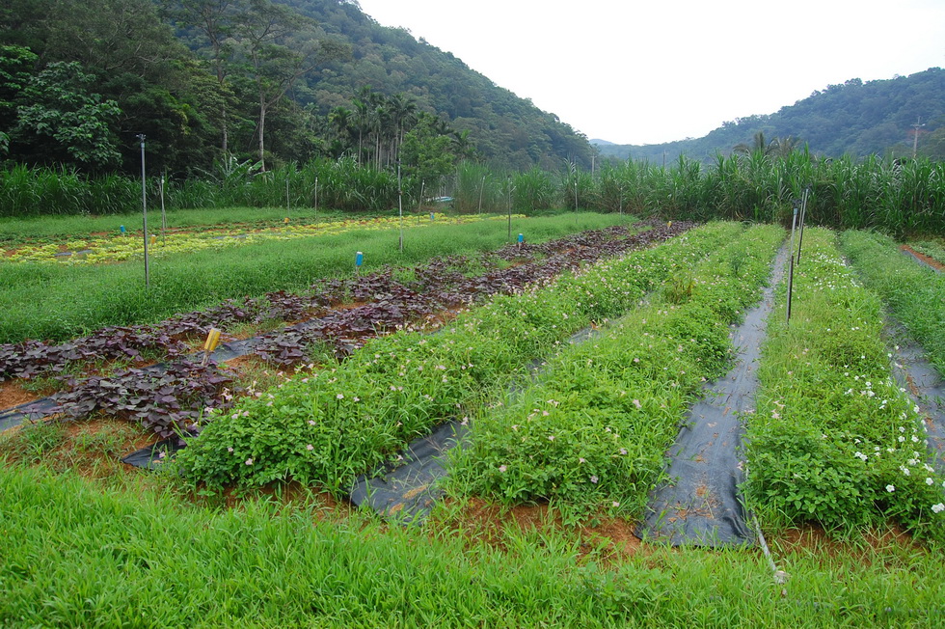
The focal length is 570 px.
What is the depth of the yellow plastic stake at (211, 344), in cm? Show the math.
Endpoints: (217, 328), (202, 365)
True size ≈ 29.9 cm
Apparent size = √((217 − 202)² + (365 − 328)²) = 40 px
Distance from the camera = focal length × true size / apparent size = 570 × 29.9 / 40 = 426.1 cm
